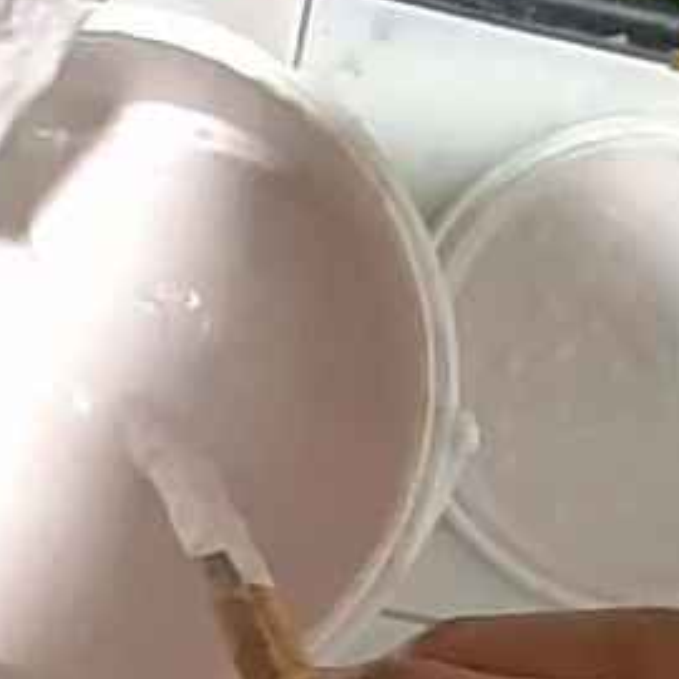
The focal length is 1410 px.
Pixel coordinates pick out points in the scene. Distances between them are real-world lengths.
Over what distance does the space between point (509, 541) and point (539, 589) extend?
0.02 meters

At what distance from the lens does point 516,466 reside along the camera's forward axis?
1.679 ft

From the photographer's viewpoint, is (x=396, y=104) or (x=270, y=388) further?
(x=396, y=104)

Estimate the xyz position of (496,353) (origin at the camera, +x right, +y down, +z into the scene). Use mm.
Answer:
(57, 5, 517)

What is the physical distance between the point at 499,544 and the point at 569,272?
0.10m

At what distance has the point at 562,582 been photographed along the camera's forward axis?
500mm

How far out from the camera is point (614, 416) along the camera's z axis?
51.2 centimetres

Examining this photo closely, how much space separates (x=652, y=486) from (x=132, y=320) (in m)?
0.22

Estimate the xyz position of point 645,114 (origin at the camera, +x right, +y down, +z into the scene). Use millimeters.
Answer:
(112, -82, 530)

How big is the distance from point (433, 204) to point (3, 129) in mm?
267

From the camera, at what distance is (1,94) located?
273 mm

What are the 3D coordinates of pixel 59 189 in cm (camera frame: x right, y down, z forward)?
(-7.9, -4.2, 39.5)

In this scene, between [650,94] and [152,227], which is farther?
[650,94]

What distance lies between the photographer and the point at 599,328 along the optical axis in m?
0.52

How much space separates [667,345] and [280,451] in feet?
0.62

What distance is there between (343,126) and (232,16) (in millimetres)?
221

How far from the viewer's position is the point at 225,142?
1.292 feet

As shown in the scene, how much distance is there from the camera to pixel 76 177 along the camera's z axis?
39.5cm

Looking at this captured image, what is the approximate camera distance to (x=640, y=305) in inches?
20.37

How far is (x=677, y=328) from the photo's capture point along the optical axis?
1.691ft

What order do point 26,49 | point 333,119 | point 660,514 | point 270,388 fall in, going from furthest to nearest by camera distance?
point 660,514 > point 270,388 > point 333,119 > point 26,49

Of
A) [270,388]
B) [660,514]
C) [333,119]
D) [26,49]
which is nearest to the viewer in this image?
[26,49]

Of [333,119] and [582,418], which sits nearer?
[333,119]
